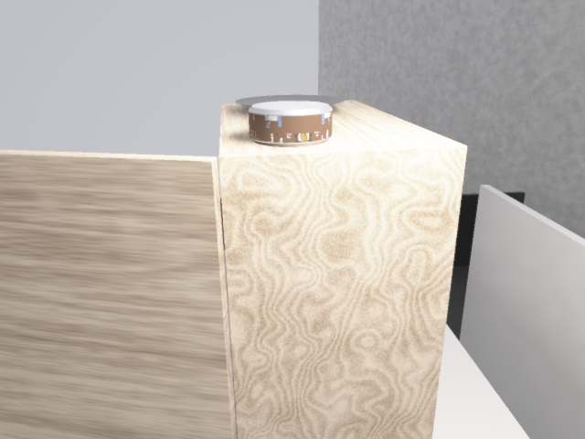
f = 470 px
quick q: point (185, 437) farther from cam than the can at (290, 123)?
Yes.
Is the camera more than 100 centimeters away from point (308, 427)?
No.
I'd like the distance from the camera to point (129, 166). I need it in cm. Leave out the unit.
41.6
